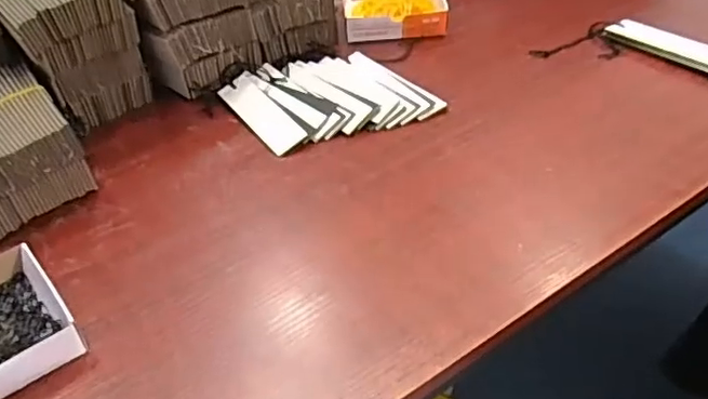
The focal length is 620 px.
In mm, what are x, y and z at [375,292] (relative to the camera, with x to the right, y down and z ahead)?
(13, 60, 402)

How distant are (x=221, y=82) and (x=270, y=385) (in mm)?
364

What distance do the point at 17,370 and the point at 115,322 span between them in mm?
67

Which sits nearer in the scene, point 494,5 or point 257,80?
point 257,80

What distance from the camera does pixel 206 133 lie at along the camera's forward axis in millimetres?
575

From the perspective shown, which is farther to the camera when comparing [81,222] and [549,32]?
[549,32]

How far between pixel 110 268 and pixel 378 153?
23.6 centimetres

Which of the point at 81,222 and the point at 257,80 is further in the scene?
the point at 257,80

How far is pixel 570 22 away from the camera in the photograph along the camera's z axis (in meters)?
0.712

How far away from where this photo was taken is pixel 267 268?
42.5 cm

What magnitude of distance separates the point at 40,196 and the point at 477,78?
40.7 centimetres

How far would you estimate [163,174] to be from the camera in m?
0.528

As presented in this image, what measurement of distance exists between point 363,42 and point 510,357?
2.085 ft

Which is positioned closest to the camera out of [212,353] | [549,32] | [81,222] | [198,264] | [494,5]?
[212,353]

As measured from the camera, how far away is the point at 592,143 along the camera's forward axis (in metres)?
0.532

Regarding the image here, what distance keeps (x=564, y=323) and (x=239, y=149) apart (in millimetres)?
737

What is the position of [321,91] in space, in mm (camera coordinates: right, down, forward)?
(-32, -100, 583)

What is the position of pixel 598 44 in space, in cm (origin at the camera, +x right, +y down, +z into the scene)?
(24.4, -15.6, 65.8)

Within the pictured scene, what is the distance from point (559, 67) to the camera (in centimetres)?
62.9

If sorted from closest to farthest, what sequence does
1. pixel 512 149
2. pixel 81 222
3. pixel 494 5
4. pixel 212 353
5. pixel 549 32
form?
pixel 212 353
pixel 81 222
pixel 512 149
pixel 549 32
pixel 494 5

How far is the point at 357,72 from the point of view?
2.014 feet

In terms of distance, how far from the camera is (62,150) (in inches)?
18.33

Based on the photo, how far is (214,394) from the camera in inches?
13.82
